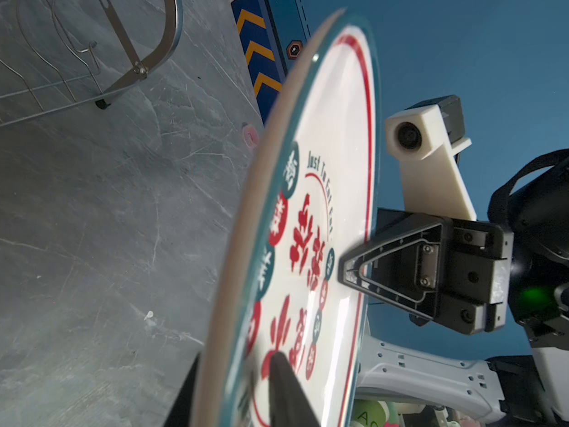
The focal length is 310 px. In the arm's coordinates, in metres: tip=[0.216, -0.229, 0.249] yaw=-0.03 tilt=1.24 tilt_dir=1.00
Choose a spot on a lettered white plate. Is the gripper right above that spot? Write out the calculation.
Lettered white plate: at (285, 308)
Going straight down, the gripper lands at: (239, 373)
Offset right in the image ≈ 0.019 m
Offset up in the image ≈ 0.020 m
Image right, in the arm's axes = (cos(yaw), sin(yaw)) = (cos(-0.03), sin(-0.03)) = (1.000, -0.030)
Image up, in the arm's axes = (-sin(yaw), cos(yaw)) = (0.030, 1.000)
Move = offset right × image right + offset up × image up = 0.019 × (1.000, -0.030) + 0.020 × (0.030, 1.000) = (0.020, 0.019) m
Target = tip + move = (0.216, -0.229) + (0.020, 0.019) = (0.236, -0.210) m
Distance to move = √(0.020² + 0.019²) = 0.028 m
Lined up (within 0.02 m)? 0.028 ≥ 0.02, so no
